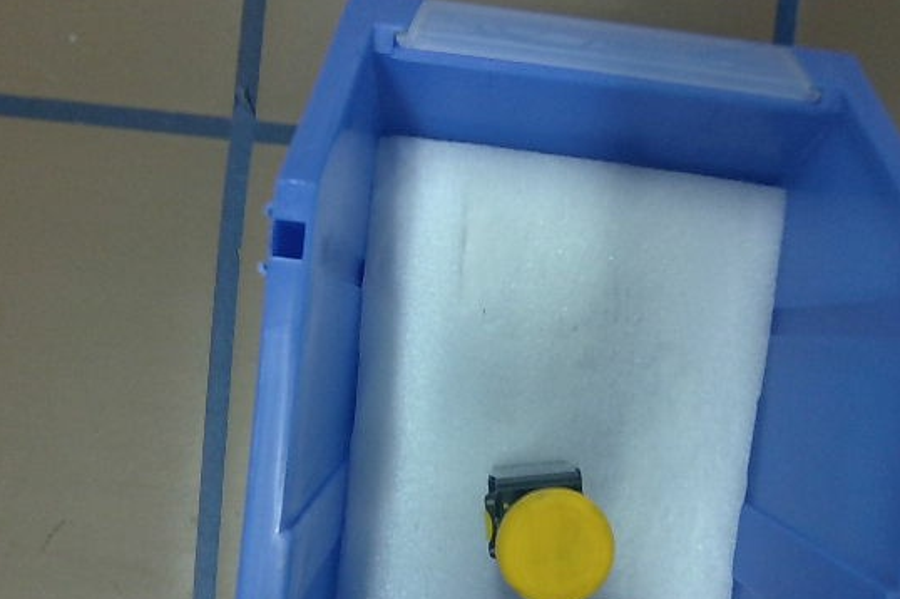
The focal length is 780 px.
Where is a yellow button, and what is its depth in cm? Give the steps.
Position in the image: (552, 542)
Edges: (497, 547), (613, 547)
Span in the image = 613 − 497 = 116 px
Actual span ≈ 3.7 cm
Depth = focal length × actual span ÷ span in the image = 780 × 3.7 ÷ 116 = 24.9 cm
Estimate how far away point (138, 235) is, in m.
0.34
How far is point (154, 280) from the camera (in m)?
0.34
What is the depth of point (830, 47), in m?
0.35
